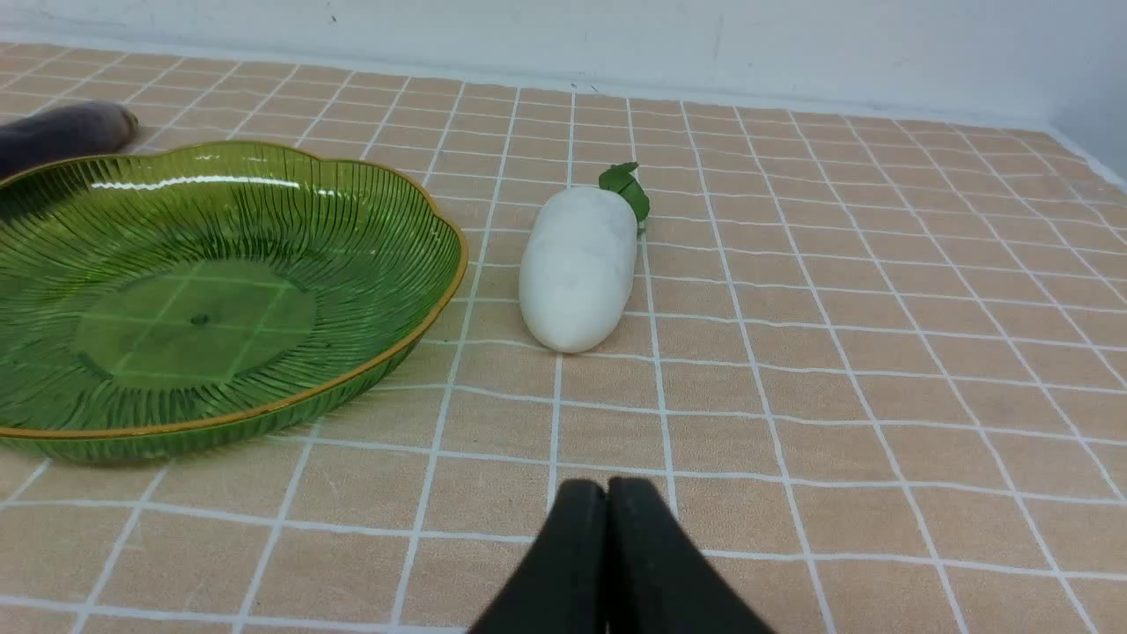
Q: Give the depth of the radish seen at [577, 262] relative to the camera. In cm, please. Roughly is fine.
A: Looks like 37 centimeters.
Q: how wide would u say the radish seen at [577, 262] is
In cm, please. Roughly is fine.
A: Best guess: 5 centimeters.
